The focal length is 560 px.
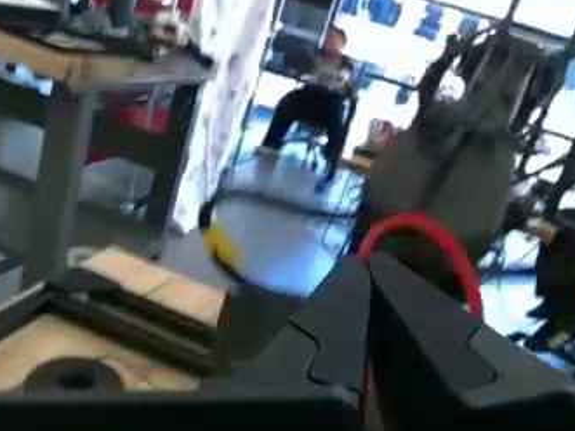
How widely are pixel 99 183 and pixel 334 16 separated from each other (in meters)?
2.414

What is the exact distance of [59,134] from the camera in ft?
3.908

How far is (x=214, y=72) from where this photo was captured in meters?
1.697

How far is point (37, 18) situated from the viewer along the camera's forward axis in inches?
48.00

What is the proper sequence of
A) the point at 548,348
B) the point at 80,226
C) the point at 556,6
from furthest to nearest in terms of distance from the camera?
the point at 556,6 → the point at 548,348 → the point at 80,226

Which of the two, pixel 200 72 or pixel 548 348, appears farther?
pixel 548 348

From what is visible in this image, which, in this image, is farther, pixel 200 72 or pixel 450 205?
pixel 200 72

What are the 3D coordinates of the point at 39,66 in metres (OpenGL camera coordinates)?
(-0.469, 0.282, -1.073)

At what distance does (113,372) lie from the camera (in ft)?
1.428

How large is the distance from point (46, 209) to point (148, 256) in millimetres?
517

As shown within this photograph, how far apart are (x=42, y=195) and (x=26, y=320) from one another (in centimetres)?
71.5

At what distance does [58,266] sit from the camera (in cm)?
130.1

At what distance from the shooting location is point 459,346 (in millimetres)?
68

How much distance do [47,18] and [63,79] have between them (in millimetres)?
261

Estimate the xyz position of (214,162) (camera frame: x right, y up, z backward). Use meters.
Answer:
(-0.405, 0.300, -3.181)

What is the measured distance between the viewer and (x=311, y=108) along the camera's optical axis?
4035 millimetres

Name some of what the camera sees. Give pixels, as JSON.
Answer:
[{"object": "thin red rubber band", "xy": [428, 244]}]

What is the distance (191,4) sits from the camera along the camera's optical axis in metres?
2.526
